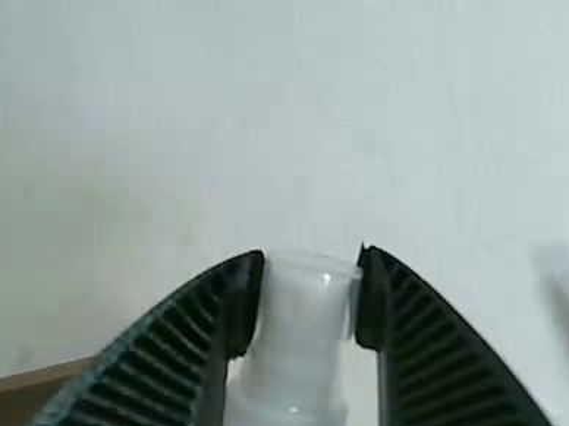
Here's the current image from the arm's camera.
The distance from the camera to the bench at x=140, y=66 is 30.8 cm.
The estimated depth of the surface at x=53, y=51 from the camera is 31.5 cm.
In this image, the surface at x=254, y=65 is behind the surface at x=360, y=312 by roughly 16.7 cm.
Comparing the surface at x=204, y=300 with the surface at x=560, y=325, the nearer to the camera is the surface at x=204, y=300.
